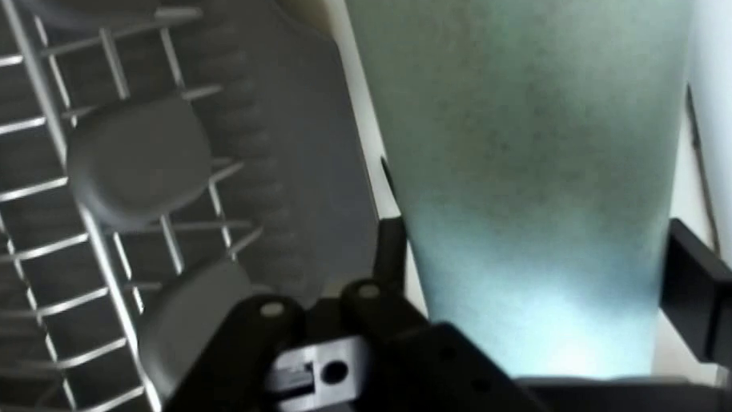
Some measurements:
Q1. How far into the scene is the spot at <443, 216>, counting from the camera?
A1. 13.7cm

Q2. is the spot at <346, 299> further away than 30cm from cam
(Y/N)
A2. N

Q3. Looking at this photo, is the spot at <460, 386> or the spot at <288, 103> farther from where the picture was taken?
A3. the spot at <288, 103>

Q4. Which is closer: the spot at <243, 53>, the spot at <264, 319>?
A4. the spot at <264, 319>

Q5. depth of the spot at <536, 14>
A5. 10.5cm

Q6. what's the real distance the spot at <264, 319> to the spot at <443, 216>
A6. 4.8cm

